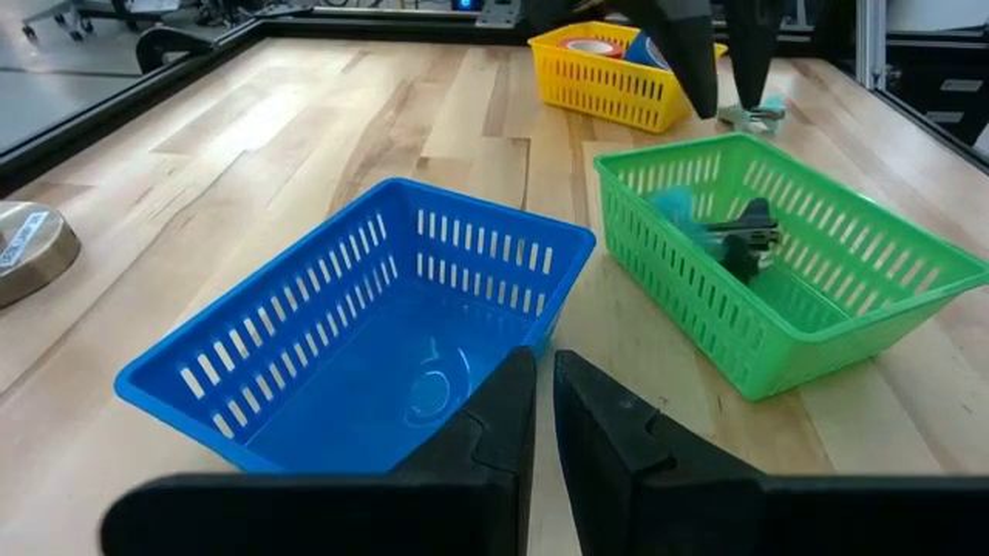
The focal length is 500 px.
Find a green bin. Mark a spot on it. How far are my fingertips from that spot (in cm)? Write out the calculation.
Where the fingertips would meet: at (545, 371), depth ~ 11.0 cm
Green bin: at (804, 294), depth ~ 28.1 cm
Forward = object depth - fingertip depth = 28.1 - 11.0 = 17.1 cm
Right of the fingertips ~ 16.3 cm
Down from the fingertips ~ -1.3 cm
Distance = sqrt(forward**2 + right**2 + down**2) = sqrt(17.1**2 + 16.3**2 + (-1.3)**2) = 23.7 cm
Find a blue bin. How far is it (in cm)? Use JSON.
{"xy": [363, 334], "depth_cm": 25.7}
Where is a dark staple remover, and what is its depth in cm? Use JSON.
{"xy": [742, 230], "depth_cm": 27.5}
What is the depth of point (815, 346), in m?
0.191
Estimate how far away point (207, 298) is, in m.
0.280
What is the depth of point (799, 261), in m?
0.287
